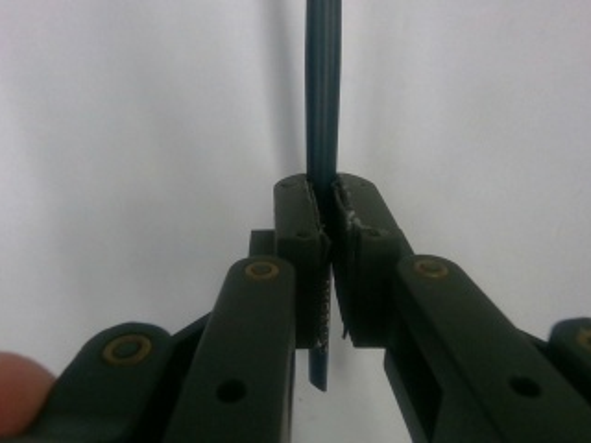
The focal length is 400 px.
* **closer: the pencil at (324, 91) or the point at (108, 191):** pencil at (324, 91)
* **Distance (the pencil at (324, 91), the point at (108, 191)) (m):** 0.075
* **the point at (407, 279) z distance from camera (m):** 0.073
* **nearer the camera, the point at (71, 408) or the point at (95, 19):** point at (71, 408)
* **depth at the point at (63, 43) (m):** 0.123
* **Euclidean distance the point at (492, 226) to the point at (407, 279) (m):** 0.074
